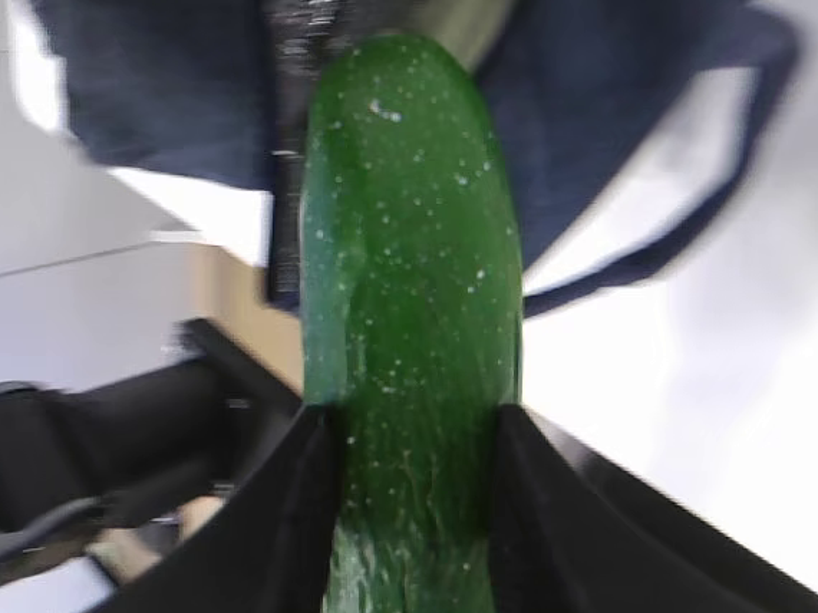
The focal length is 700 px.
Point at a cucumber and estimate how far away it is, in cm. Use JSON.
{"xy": [411, 272], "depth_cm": 11.2}
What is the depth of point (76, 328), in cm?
131.9
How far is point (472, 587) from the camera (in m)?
0.116
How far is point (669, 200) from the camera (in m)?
0.299
